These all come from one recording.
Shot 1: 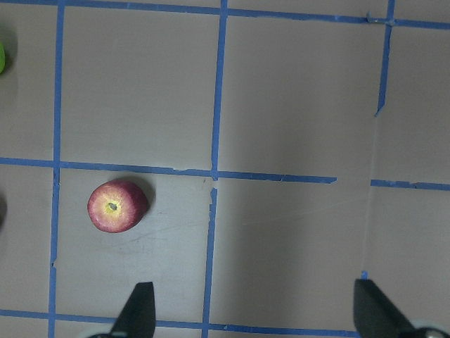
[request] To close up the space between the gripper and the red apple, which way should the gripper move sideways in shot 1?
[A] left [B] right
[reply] [A]
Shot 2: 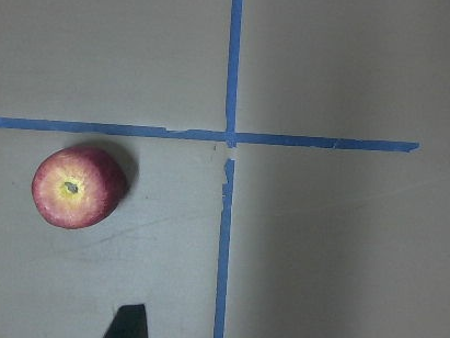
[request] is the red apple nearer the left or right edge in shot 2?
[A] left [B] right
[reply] [A]
